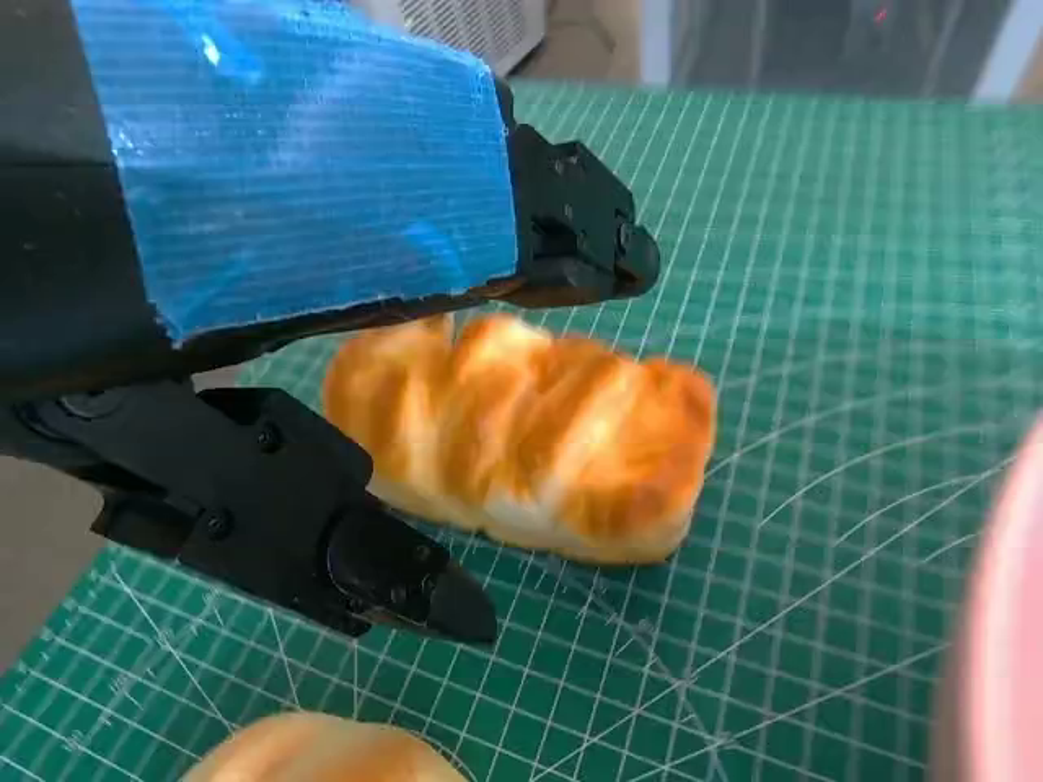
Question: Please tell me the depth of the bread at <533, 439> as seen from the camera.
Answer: 15.7cm.

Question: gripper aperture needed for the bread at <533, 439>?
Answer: 5.9cm.

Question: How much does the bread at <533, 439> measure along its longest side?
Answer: 10.5cm.

